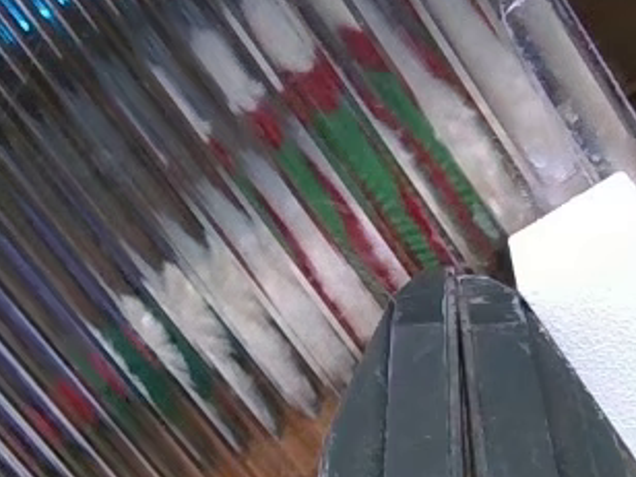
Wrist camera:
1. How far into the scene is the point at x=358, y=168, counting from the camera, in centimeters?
11.9 cm
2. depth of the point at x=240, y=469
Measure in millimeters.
141 mm
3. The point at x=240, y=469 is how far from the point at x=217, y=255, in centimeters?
4.0 cm
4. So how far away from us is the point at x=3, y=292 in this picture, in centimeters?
14.7 cm
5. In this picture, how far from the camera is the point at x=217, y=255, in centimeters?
12.7 cm
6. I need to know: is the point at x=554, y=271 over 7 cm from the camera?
yes
